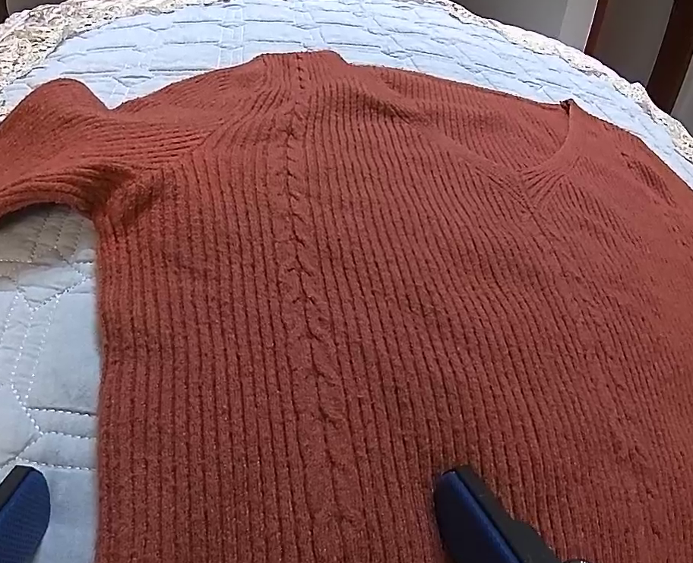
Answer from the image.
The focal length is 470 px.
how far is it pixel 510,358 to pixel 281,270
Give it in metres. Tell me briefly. Straight line: 0.078 m.
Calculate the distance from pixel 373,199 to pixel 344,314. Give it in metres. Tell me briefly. That's roughly 0.061 m.
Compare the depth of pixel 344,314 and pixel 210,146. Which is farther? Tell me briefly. Pixel 210,146, I'd say.
